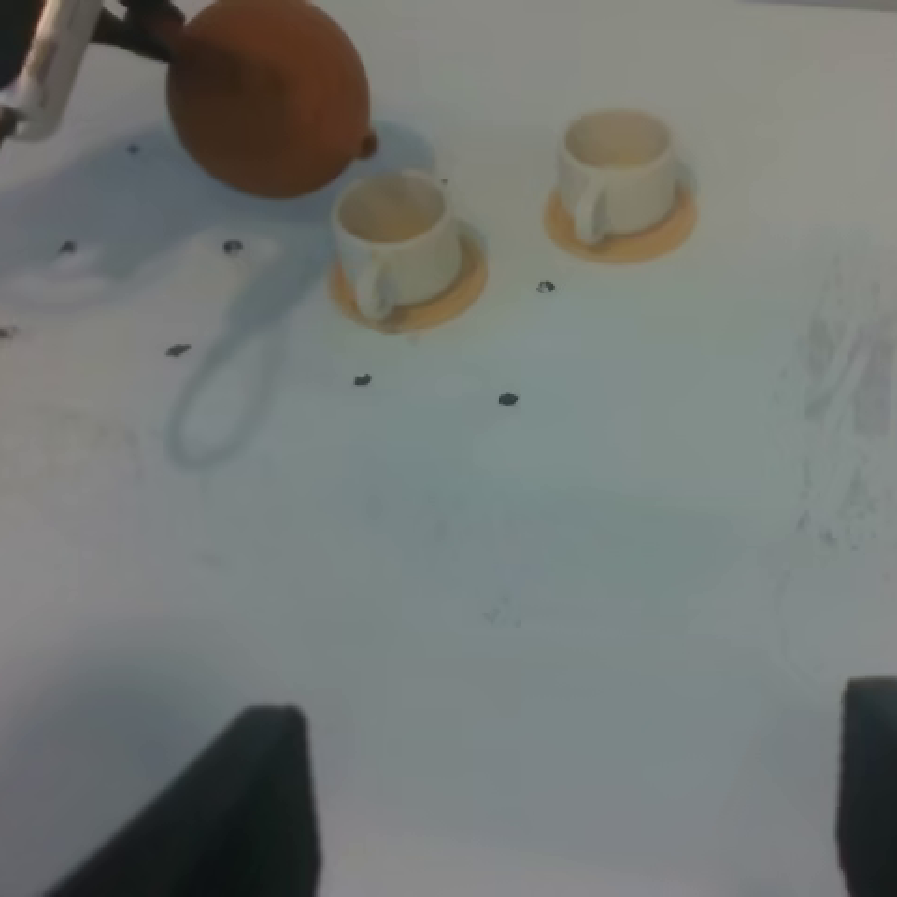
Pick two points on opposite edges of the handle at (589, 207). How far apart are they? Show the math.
Actual size ≈ 2.9 cm
Opposite edges: (589, 182), (589, 243)
Size in the image = 243 - 182 = 61 px
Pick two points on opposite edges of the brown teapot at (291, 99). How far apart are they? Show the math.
Actual size ≈ 8.8 cm
Opposite edges: (167, 99), (369, 99)
Size in the image = 369 - 167 = 202 px
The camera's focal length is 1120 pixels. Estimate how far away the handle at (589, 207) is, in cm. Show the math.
Depth = focal length × actual size / size in the image = 1120 × 2.9 / 61 = 53.2 cm
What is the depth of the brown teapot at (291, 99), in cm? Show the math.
Depth = focal length × actual size / size in the image = 1120 × 8.8 / 202 = 48.8 cm
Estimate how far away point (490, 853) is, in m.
0.355
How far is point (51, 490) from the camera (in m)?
0.468
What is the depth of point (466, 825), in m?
0.361
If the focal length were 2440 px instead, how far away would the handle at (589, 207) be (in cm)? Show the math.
Depth = focal length × actual size / size in the image = 2440 × 2.9 / 61 = 116.0 cm
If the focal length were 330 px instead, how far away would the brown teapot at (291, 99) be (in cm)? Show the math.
Depth = focal length × actual size / size in the image = 330 × 8.8 / 202 = 14.4 cm
